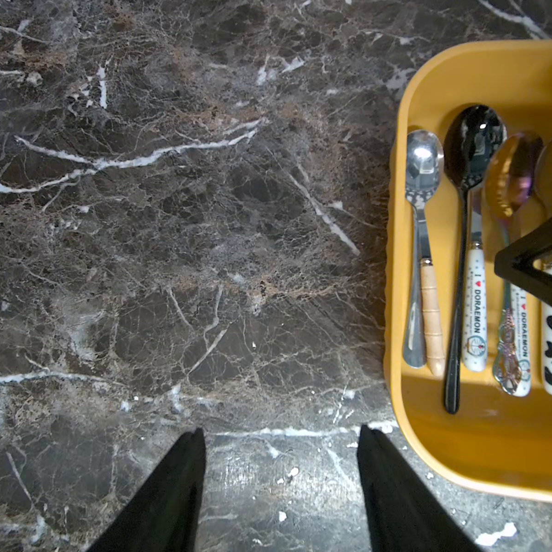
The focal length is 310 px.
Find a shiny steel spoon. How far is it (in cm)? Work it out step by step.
Location: (475, 136)
Edge pixels: (451, 413), (478, 104)
Size in pixels = √((478 − 451)² + (413 − 104)²) = 310 px
Physical size ≈ 21.0 cm
Depth = focal length × physical size / size in pixels = 310 × 21.0 / 310 = 21.0 cm
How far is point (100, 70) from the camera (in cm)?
28.9
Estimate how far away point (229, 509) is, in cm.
23.6
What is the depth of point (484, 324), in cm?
22.0
